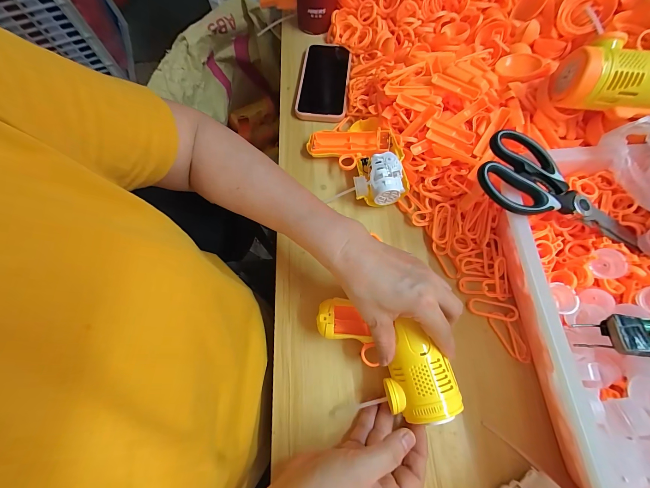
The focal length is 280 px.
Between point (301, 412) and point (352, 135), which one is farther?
point (352, 135)

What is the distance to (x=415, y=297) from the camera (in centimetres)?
23.5

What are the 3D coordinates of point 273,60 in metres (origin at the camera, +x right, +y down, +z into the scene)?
(-0.131, -0.469, 0.721)

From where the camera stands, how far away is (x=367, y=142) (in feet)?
1.313

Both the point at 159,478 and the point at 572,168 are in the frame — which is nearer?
the point at 159,478

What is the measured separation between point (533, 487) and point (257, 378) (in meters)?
0.282

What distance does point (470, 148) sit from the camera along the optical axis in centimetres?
35.9

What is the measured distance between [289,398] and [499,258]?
29.2 centimetres

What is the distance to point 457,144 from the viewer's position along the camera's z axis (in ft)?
1.201

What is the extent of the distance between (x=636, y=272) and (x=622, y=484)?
0.608 ft

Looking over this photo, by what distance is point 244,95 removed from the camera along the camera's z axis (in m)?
0.791

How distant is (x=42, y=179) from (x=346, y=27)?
20.42 inches

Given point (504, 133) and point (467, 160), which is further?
point (467, 160)

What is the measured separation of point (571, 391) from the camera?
0.250 m

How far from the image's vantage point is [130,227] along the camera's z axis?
0.216m

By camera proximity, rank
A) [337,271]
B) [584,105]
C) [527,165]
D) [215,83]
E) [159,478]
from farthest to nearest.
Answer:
[215,83] → [584,105] → [527,165] → [337,271] → [159,478]

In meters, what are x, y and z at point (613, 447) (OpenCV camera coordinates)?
(0.234, 0.164, 0.228)

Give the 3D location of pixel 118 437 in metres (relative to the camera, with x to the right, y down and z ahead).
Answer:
(-0.117, 0.110, 0.160)

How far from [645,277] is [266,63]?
823 millimetres

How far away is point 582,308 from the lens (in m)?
0.271

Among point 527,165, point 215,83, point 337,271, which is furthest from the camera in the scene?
point 215,83

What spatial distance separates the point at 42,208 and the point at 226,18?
67.0 cm

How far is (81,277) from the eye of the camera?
17.0cm
